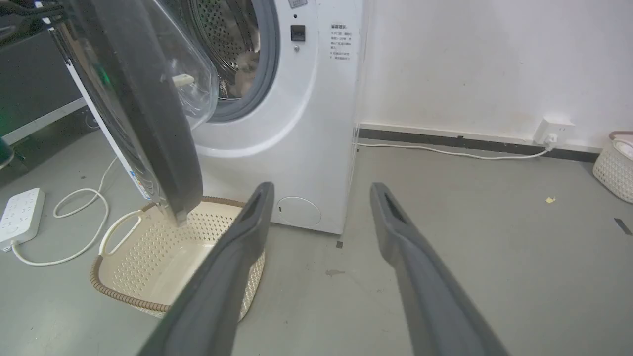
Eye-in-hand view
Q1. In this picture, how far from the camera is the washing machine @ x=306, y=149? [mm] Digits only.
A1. 472

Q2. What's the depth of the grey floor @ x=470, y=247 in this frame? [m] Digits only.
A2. 0.621

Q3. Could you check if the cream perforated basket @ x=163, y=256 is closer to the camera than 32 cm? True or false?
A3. false

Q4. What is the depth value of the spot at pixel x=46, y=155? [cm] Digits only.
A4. 100.5

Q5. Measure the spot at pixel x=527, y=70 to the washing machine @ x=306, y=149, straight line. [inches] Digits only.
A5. 32.1

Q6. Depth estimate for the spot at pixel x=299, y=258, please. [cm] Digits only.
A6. 60.8

